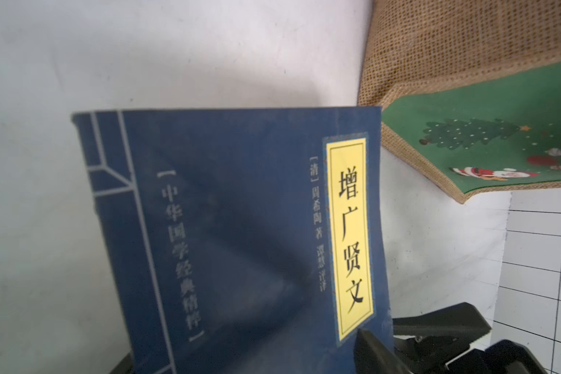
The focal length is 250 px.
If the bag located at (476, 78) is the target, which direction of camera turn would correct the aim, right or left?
right
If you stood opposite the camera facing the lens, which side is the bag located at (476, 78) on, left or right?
left
